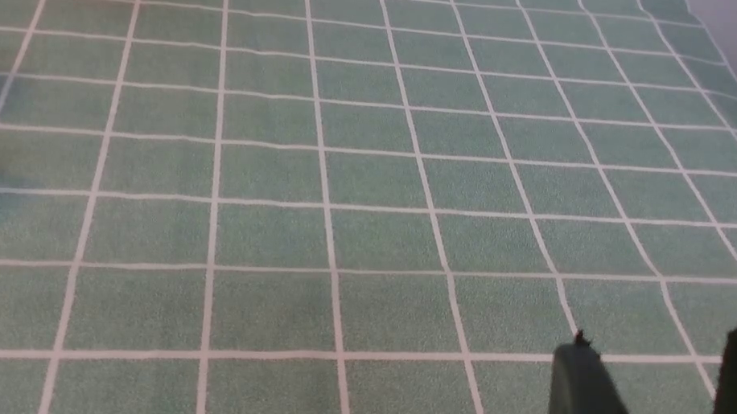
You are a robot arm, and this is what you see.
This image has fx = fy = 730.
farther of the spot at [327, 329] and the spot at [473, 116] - the spot at [473, 116]
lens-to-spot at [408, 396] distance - 0.255 meters
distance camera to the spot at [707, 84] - 0.453 meters
